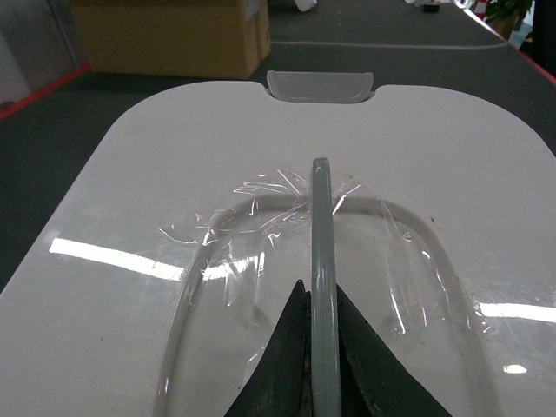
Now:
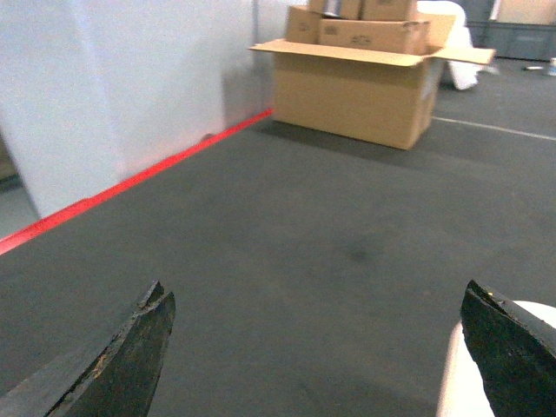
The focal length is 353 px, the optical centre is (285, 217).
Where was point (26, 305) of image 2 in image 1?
out of view
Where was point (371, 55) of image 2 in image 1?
out of view
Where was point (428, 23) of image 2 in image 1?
out of view
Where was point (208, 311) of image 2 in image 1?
out of view
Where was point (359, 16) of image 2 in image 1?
out of view
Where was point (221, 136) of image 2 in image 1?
[28, 102]
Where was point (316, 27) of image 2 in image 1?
out of view
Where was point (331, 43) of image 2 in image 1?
out of view
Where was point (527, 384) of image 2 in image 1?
on the gripper
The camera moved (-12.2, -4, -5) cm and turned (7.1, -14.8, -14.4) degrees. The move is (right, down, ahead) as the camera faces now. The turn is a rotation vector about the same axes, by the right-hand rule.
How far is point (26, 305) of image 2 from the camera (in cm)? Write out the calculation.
Match in image 1: out of view, so can't triangulate
Depth ≈ 51.0 cm
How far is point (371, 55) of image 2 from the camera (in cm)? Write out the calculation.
Match in image 1: out of view, so can't triangulate
Depth ≈ 88.5 cm
